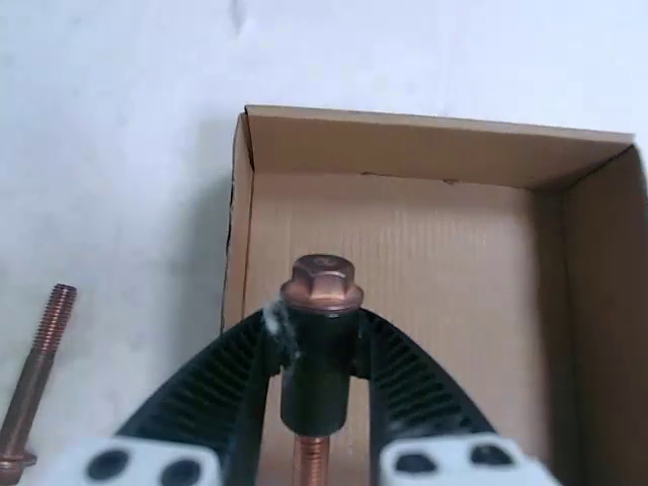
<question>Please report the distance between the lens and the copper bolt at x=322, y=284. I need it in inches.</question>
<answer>4.4 inches</answer>
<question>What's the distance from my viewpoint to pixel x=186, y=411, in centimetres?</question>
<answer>8.8 centimetres</answer>
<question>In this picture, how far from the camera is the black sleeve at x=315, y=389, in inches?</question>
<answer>4.6 inches</answer>
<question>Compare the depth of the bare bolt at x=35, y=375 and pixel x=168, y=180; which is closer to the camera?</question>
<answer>The bare bolt at x=35, y=375</answer>
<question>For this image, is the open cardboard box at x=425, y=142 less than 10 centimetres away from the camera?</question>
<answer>Nope</answer>
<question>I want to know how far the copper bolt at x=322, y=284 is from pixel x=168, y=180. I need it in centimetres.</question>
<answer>12.8 centimetres</answer>
